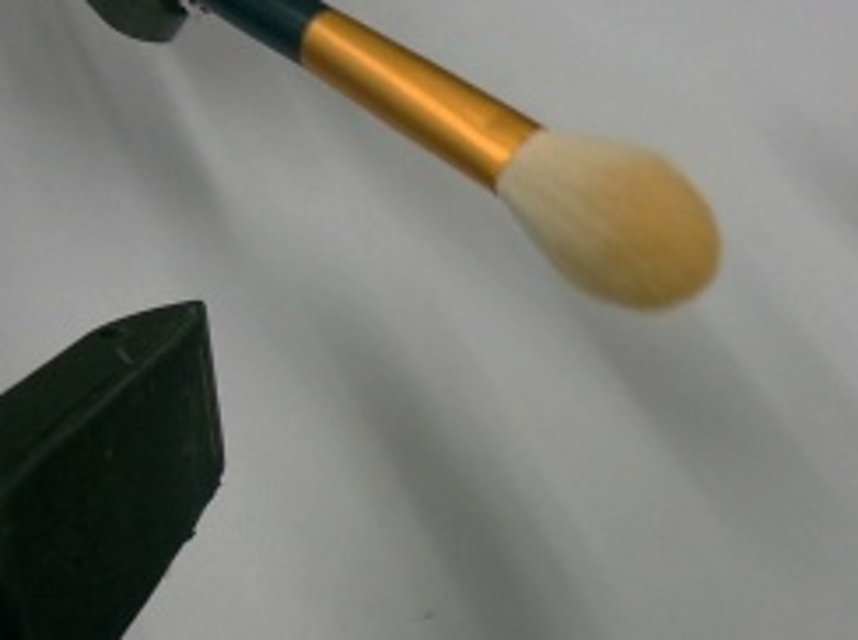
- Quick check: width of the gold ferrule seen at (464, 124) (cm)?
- About 1.2 cm.
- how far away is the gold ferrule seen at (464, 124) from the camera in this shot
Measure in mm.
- About 127 mm.
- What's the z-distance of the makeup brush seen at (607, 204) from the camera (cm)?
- About 11.6 cm.
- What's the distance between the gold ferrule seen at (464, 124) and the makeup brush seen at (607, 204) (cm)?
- About 2.9 cm.
